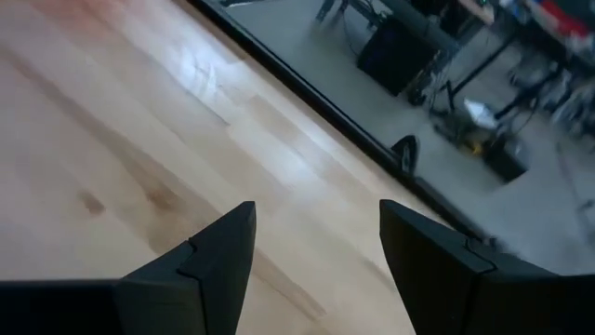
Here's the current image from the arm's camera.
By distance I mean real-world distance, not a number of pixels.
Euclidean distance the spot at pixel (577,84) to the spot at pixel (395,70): 1.53 m.
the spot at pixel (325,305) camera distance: 0.25 m.
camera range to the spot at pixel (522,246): 2.21 m.
